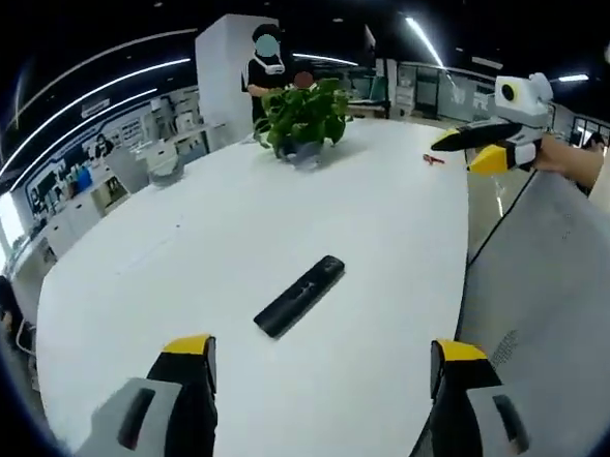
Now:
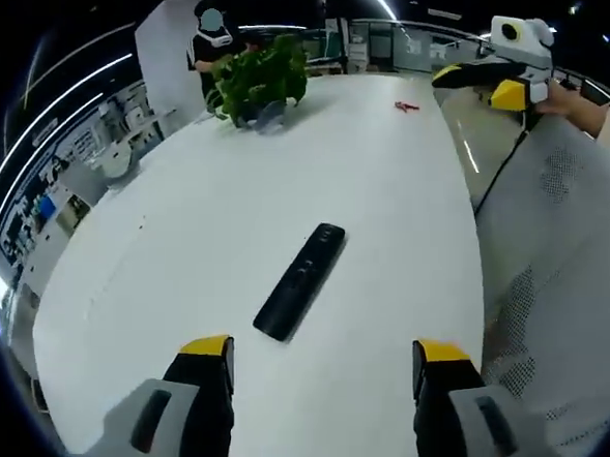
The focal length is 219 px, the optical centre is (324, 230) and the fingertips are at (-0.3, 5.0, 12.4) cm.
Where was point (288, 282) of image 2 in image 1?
[288, 295]
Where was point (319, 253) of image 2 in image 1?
[320, 278]
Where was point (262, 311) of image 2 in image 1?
[262, 313]
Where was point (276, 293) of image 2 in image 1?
[276, 301]
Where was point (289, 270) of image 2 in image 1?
[292, 287]
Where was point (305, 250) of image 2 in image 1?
[308, 274]
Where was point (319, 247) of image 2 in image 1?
[321, 273]
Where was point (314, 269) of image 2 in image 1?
[312, 289]
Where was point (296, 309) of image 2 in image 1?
[291, 316]
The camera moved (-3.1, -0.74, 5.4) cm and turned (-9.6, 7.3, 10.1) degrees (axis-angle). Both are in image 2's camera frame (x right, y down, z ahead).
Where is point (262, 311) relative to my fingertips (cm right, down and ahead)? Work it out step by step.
In image 1: (262, 313)
Lens distortion: too large to triangulate
Depth by eye ≈ 20.6 cm
Right of the camera ≈ -6.3 cm
Down from the camera ≈ 8.2 cm
Offset = (right, down, depth) − fingertips = (-6.3, 8.2, 20.6) − (-0.3, 5.0, 12.4) = (-6.0, 3.2, 8.2) cm
Would the fingertips close on that exact spot? no
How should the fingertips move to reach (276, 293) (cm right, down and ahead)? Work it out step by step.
In image 1: (276, 301)
Lens distortion: too large to triangulate
Depth by eye ≈ 21.6 cm
Right of the camera ≈ -5.0 cm
Down from the camera ≈ 6.4 cm
Offset = (right, down, depth) − fingertips = (-5.0, 6.4, 21.6) − (-0.3, 5.0, 12.4) = (-4.7, 1.4, 9.2) cm
Would the fingertips close on that exact spot? no
